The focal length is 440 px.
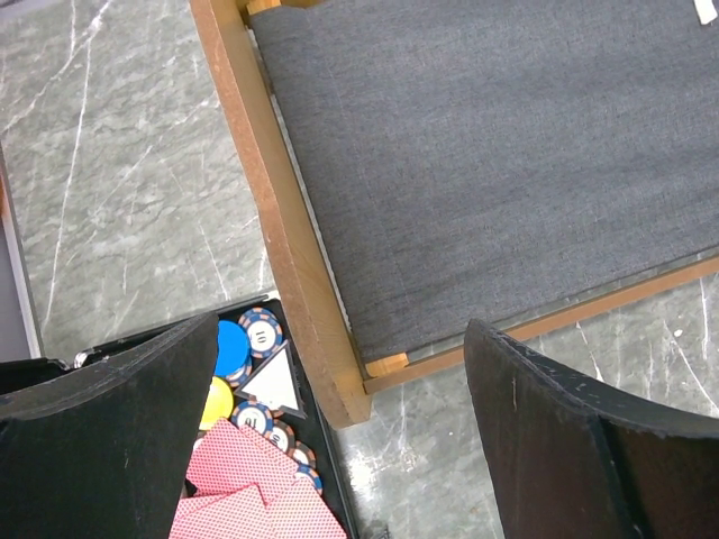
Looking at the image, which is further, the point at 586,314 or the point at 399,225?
the point at 399,225

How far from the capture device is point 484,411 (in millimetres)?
123

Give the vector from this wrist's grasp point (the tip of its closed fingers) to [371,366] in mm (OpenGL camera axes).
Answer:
(16, -55, -189)

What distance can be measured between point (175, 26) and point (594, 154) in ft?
1.50

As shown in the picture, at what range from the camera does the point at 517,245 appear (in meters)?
0.36

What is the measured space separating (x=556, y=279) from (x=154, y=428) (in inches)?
12.89

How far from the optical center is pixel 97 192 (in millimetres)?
459

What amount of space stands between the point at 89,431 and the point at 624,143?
1.384 feet

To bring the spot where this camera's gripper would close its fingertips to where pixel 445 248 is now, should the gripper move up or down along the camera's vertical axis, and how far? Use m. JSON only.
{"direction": "up", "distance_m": 0.037}

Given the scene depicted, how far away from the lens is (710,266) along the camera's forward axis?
32.2cm

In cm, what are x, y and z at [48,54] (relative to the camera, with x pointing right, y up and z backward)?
(-34.7, 24.5, -48.9)

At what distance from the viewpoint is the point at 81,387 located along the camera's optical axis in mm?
83

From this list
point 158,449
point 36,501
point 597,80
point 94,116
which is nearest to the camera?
point 36,501

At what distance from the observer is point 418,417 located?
408 mm

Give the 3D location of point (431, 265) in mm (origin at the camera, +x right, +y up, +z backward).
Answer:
(60, 6, -357)

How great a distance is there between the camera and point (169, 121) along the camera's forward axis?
0.47 metres

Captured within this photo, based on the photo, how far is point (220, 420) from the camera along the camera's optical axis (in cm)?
39.1

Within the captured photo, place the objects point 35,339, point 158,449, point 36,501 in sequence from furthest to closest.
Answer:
point 35,339, point 158,449, point 36,501

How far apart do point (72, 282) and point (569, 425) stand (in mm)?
494

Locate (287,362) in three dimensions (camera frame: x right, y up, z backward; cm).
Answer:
(-6.4, -8.1, -39.5)

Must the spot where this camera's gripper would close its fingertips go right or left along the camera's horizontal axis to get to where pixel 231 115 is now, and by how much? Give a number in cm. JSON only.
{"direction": "left", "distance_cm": 4.9}

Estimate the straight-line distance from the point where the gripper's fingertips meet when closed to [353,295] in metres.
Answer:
0.20

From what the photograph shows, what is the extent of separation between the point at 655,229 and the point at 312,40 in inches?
13.22

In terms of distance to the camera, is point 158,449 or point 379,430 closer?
point 158,449

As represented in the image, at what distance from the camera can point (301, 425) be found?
15.48 inches

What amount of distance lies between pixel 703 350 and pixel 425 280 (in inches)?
11.06

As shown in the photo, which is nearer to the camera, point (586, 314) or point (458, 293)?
point (586, 314)
